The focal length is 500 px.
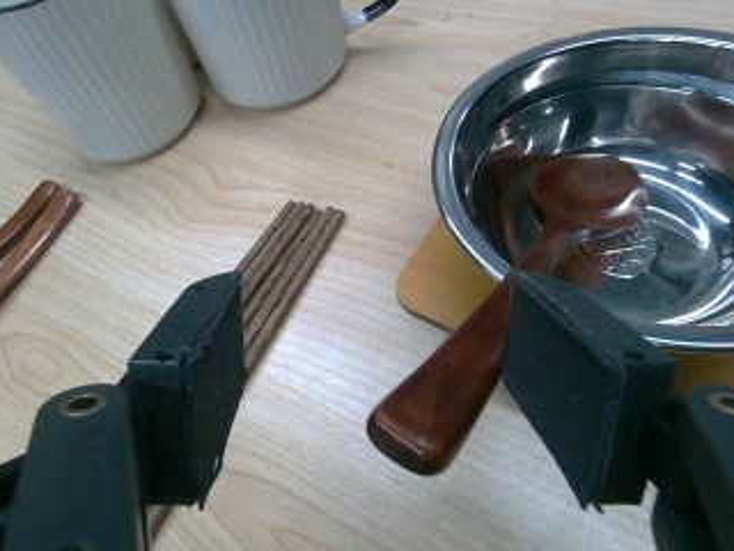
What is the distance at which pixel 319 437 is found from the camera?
0.588 ft

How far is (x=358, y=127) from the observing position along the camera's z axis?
0.266 meters

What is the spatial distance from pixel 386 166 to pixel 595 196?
0.319 feet

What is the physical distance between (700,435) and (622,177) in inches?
6.23

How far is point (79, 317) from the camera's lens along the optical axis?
0.225 metres

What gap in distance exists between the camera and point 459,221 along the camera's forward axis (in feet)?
0.520

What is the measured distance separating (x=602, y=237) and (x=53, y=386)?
9.08 inches

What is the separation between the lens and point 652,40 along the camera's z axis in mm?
194

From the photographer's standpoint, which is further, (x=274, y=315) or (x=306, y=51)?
(x=306, y=51)

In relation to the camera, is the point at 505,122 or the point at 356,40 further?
the point at 356,40

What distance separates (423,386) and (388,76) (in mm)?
235

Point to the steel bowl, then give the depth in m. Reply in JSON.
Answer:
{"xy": [492, 104], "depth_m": 0.196}

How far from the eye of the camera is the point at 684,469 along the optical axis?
0.066 metres

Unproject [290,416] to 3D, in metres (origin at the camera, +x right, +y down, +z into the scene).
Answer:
(-0.029, 0.053, 0.185)

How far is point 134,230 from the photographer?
0.250 m

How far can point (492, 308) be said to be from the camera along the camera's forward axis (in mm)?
99

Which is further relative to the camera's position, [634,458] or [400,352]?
[400,352]

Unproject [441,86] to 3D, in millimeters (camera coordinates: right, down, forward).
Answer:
(40, -103, 274)
